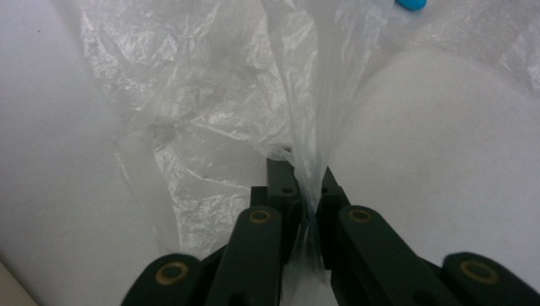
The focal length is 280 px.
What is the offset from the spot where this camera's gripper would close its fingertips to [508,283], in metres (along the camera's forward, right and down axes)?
(-0.061, 0.036, 0.018)

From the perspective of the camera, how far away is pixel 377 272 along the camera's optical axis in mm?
53

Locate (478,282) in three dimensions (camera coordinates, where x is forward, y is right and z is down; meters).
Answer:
(0.053, 0.041, 0.025)

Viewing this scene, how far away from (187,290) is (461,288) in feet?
0.173

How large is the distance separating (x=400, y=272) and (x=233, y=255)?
3.4 centimetres

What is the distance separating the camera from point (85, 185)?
12.3cm

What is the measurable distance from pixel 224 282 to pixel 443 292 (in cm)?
3.9

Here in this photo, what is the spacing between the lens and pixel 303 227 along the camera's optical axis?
8.6 cm

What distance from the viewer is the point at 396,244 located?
0.201 feet

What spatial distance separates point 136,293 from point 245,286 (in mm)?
20

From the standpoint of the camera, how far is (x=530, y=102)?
0.136 metres

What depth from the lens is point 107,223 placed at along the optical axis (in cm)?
12.2

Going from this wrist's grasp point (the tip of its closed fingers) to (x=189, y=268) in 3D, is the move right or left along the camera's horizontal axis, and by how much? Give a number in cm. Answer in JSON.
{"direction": "left", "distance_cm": 2.6}

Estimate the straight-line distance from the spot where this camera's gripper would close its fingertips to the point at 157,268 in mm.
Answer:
67

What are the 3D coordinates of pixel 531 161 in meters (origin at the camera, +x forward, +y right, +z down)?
(0.132, 0.126, 0.004)

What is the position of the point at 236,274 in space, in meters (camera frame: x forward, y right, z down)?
(0.054, -0.007, 0.024)

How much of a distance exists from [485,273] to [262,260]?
0.046 metres

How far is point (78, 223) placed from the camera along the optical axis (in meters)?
0.120

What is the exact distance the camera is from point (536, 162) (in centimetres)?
13.2

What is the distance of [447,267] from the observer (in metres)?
0.058
